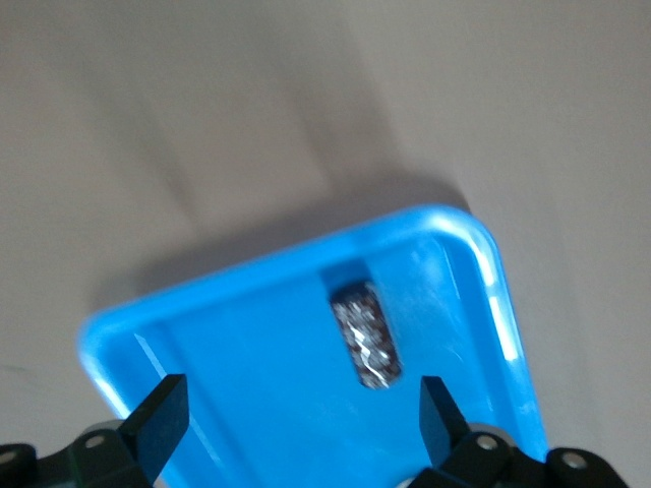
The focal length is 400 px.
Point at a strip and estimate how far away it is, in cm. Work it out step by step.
Location: (365, 339)
Edge pixels: (347, 283), (388, 387)
Apparent size = sqrt((388 - 347)^2 + (387 - 283)^2) = 112 px
Physical size ≈ 6.7 cm
Distance = focal length * physical size / apparent size = 400 * 6.7 / 112 = 23.9 cm
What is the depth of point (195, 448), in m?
0.300
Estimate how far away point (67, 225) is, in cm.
25.1
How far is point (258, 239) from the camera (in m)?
0.242
